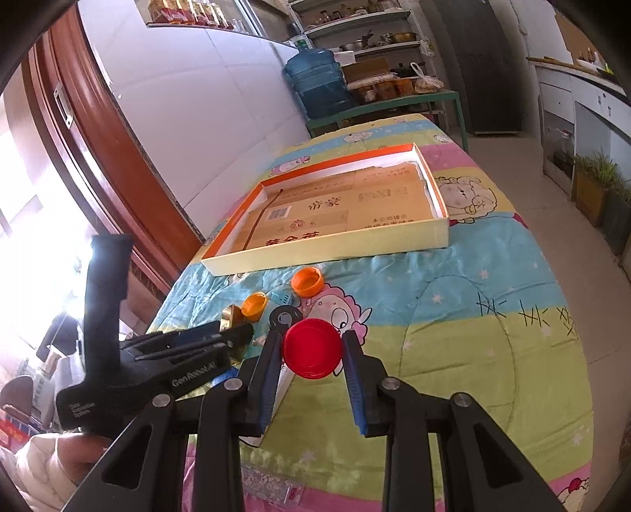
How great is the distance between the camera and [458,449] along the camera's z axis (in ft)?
0.152

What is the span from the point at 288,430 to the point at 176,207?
42.3 cm

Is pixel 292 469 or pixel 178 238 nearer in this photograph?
pixel 292 469

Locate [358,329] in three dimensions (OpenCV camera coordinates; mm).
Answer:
(36, 42, 183)

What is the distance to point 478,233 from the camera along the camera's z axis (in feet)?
0.643

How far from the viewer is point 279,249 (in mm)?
254

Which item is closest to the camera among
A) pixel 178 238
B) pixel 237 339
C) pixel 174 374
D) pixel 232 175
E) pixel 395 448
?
pixel 395 448

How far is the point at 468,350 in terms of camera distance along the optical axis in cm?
13.3

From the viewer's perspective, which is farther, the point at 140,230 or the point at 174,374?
the point at 140,230

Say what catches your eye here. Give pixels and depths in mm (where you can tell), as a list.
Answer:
- red cap (312,349): 116 mm
- cartoon quilt (473,315): 148 mm
- water jug (317,82)

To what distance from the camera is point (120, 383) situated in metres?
0.085

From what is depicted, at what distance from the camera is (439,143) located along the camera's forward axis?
0.379 meters

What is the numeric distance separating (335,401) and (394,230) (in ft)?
0.488

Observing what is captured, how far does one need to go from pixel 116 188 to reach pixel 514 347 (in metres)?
0.525

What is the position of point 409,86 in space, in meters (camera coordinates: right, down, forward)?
(0.487, -0.951, 0.862)

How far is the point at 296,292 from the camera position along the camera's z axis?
0.230m

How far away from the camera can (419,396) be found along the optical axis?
6.9 centimetres

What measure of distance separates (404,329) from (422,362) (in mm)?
30
